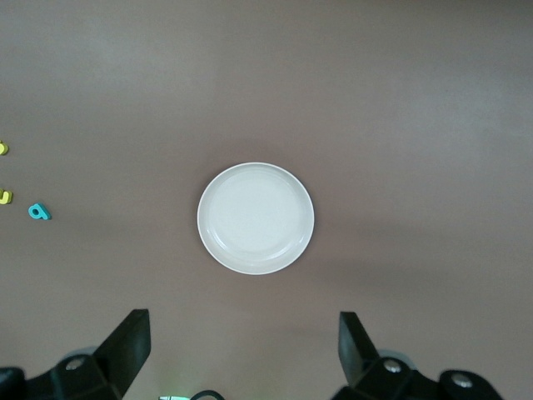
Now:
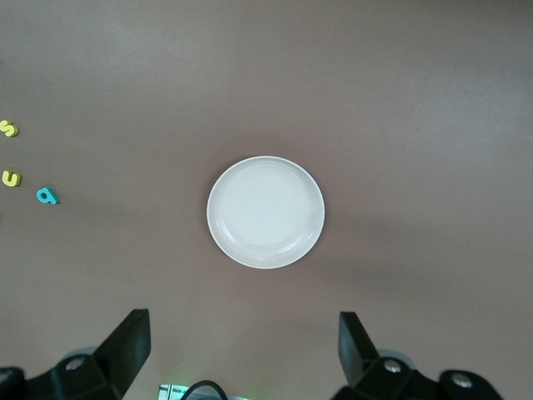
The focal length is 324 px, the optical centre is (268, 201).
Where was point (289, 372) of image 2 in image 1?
[288, 379]
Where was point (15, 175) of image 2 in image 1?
[6, 193]
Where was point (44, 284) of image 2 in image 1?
[39, 300]
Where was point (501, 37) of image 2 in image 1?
[478, 35]
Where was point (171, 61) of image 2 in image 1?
[155, 73]
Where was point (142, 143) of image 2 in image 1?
[131, 155]
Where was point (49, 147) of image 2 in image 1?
[39, 163]
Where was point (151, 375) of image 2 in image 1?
[149, 387]
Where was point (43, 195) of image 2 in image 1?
[35, 211]
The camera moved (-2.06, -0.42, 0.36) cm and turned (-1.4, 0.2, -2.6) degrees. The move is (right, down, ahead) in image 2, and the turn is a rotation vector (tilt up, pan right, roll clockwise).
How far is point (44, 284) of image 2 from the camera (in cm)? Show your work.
Same point in image 1: (39, 300)
Lens distortion: small
Corrected for the turn = (39, 300) rotated by (1.4, -0.2, 2.6) degrees = (35, 281)
Parallax in x = 35 - 44 = -9 px, too small to triangulate
Depth by eye ≈ 60.1 cm
